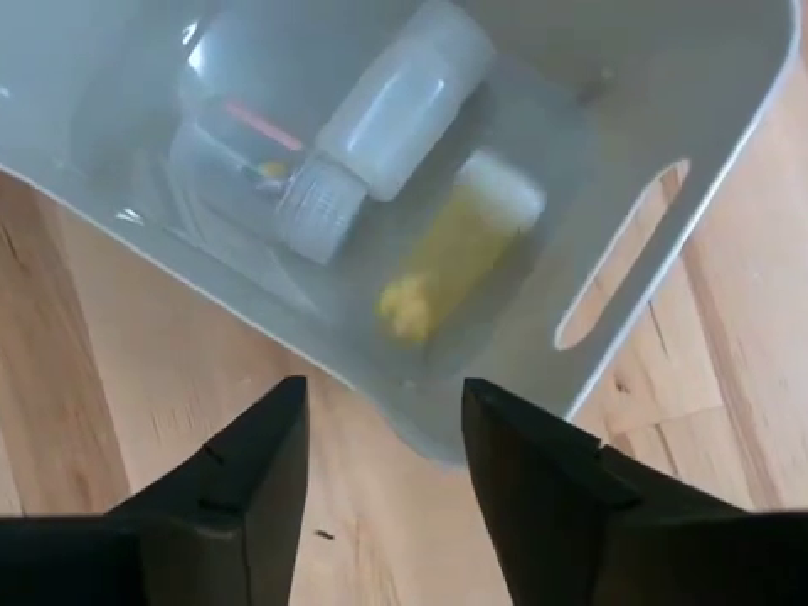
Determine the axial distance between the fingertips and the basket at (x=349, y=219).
Around 0.097 m forward.

